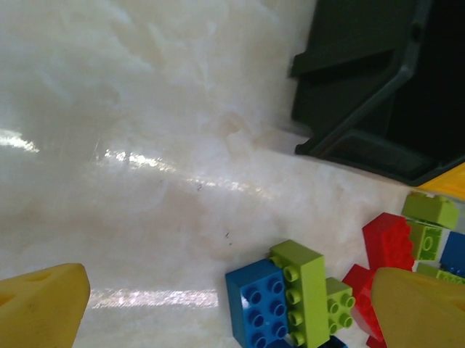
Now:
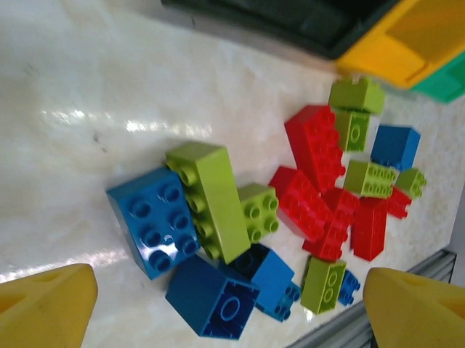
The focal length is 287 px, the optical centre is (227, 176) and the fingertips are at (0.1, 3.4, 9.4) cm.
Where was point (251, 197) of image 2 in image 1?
[333, 294]
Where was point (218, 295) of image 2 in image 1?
out of view
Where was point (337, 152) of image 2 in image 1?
[409, 259]
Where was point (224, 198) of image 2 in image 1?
[316, 296]
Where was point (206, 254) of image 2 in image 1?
[291, 339]
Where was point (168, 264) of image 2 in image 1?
[264, 343]
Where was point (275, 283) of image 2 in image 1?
out of view
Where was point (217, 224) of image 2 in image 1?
[307, 317]
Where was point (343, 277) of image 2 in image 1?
out of view
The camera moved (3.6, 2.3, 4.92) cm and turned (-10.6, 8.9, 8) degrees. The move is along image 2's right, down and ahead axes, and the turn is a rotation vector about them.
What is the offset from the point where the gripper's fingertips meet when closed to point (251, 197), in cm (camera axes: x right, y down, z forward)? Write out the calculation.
In image 1: (333, 294)
Lens distortion: small
Corrected for the turn = (333, 294) rotated by (10.6, -8.9, -8) degrees = (291, 221)
Parallax in x = 291 - 251 = 40 px
Pixels from centre = 291 - 227 = 64 px
Depth = (focal length * move right - pixels from centre * move ahead) / parallax = (287 * 3.6 - 64 * 4.92) / 40 = (1033.2 - 314.88) / 40 = 718.32 / 40 = 18.0 cm
Right of the camera = (x - centre x) * depth / focal length = (251 - 227) * 18.0 / 287 = 1.5 cm
Down from the camera = (y - centre y) * depth / focal length = (197 - 176) * 18.0 / 287 = 1.3 cm
Offset = (right, down, depth) - fingertips = (1.5, 1.3, 18.0) - (0.1, 3.4, 9.4) = (1.4, -2.1, 8.6) cm
Between the fingers? no
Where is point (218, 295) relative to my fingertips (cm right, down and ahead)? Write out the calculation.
In image 1: out of view, so can't triangulate
Depth by eye: about 14.3 cm
Right of the camera = (x - centre x) * depth / focal length = (218 - 227) * 14.3 / 287 = -0.4 cm
Down from the camera = (y - centre y) * depth / focal length = (295 - 176) * 14.3 / 287 = 5.9 cm
Offset = (right, down, depth) - fingertips = (-0.4, 5.9, 14.3) - (0.1, 3.4, 9.4) = (-0.5, 2.5, 4.9) cm
Between the fingers? no
